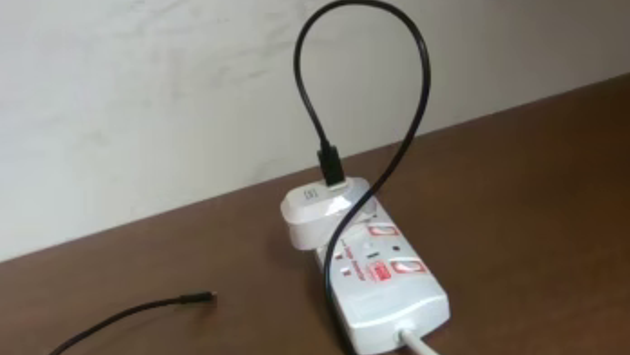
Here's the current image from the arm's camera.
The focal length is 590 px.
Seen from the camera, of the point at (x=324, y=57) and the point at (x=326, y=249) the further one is the point at (x=324, y=57).
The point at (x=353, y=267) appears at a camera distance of 16in.
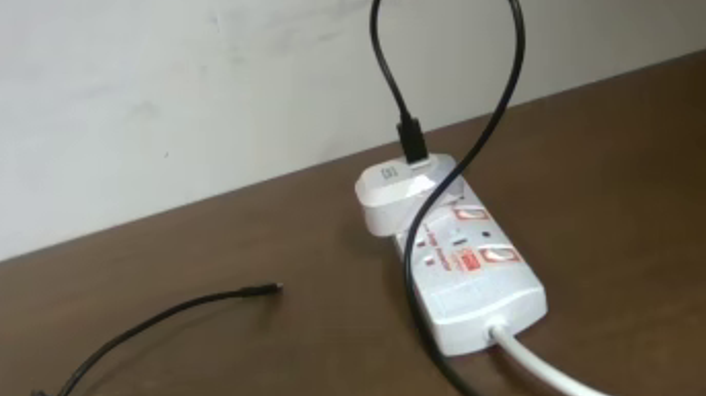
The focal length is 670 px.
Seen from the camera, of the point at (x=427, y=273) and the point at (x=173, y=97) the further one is the point at (x=173, y=97).
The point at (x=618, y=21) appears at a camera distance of 25in.
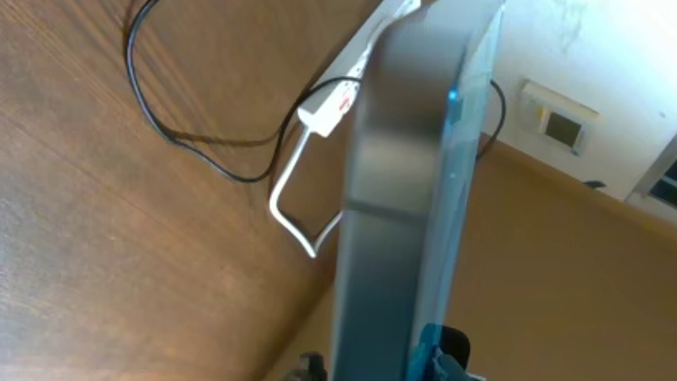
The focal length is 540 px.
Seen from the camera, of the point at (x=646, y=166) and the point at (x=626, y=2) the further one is the point at (x=646, y=166).
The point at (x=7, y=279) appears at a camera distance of 16in.
